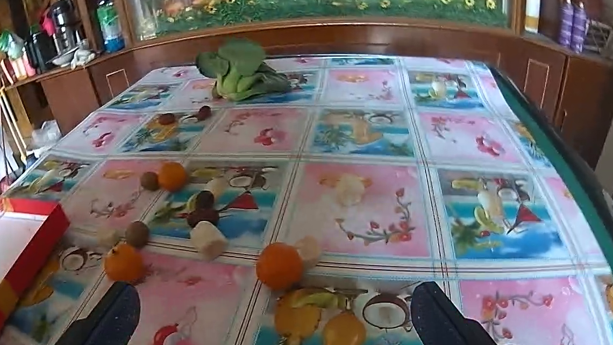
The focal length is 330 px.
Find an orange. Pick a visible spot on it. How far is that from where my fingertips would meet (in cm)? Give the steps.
Where the fingertips would meet: pixel (277, 279), depth: about 12.9 cm
Orange: pixel (279, 262), depth: about 22.7 cm
Forward = object depth - fingertip depth = 22.7 - 12.9 = 9.8 cm
Right of the fingertips: about 0.2 cm
Down from the fingertips: about 1.5 cm
Distance = sqrt(forward^2 + right^2 + down^2) = sqrt(9.8^2 + 0.2^2 + 1.5^2) = 9.9 cm
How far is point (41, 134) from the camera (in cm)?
162.6
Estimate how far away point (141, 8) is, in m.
1.33
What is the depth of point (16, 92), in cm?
156.1
